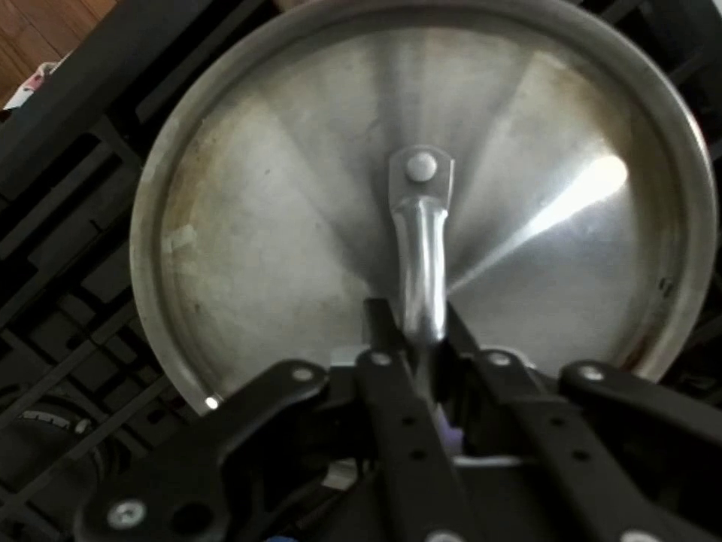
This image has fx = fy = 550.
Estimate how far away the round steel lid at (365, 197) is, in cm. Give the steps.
Real size ≈ 19.1 cm
Opposite edges: (133, 214), (710, 174)
Apparent size = √((710 - 133)² + (214 - 174)²) = 578 px
Depth = focal length · real size / apparent size = 550 · 19.1 / 578 = 18.2 cm
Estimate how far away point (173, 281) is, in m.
0.201
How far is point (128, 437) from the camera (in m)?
0.394
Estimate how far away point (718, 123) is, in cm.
31.4
